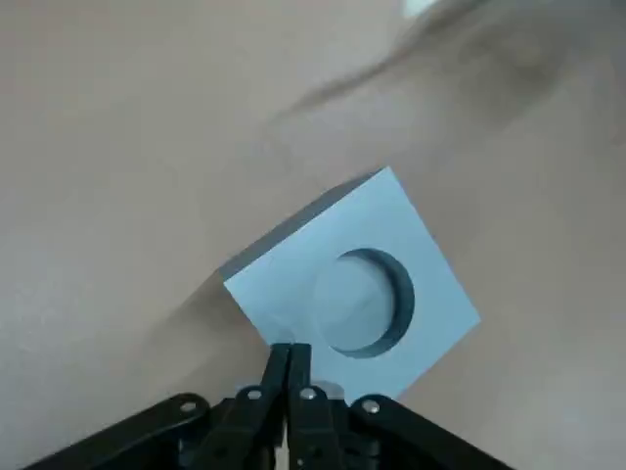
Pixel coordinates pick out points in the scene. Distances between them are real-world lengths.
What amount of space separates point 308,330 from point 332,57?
7.05 inches

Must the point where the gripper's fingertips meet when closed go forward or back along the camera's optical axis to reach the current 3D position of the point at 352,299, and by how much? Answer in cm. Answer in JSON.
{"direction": "forward", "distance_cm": 2.6}

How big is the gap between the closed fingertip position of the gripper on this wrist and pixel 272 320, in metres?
0.02

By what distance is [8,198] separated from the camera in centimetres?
20.0

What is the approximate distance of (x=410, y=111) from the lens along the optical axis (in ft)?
0.86

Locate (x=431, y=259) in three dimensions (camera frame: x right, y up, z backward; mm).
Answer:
(55, -9, -178)

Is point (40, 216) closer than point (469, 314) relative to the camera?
No

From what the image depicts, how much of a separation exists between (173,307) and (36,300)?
7.1 cm

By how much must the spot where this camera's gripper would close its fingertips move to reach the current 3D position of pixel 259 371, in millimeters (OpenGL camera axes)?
(-26, -31, -81)

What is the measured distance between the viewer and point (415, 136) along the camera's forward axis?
0.863 ft

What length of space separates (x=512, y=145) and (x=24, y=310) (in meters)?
0.33

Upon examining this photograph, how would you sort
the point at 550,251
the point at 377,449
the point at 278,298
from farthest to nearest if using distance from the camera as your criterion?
the point at 550,251 → the point at 278,298 → the point at 377,449

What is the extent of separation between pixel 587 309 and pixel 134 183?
13.74 inches

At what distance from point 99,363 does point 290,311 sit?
12.9 cm

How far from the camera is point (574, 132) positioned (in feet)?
0.98

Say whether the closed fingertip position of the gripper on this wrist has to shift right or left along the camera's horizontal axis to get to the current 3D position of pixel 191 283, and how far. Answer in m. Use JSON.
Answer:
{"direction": "left", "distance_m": 0.065}

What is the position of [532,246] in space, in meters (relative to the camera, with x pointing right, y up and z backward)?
(0.168, -0.004, -0.291)

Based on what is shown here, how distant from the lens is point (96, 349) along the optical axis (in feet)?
0.70

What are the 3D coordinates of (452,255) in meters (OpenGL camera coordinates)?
(0.099, -0.010, -0.272)

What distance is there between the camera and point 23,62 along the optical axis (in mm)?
201

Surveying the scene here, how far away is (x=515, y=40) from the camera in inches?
11.17

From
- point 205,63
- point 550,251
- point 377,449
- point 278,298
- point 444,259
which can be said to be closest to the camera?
point 377,449

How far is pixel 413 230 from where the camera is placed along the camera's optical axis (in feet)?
0.58

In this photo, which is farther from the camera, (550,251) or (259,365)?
(550,251)

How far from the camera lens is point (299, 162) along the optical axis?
9.52 inches

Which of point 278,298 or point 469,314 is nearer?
point 278,298
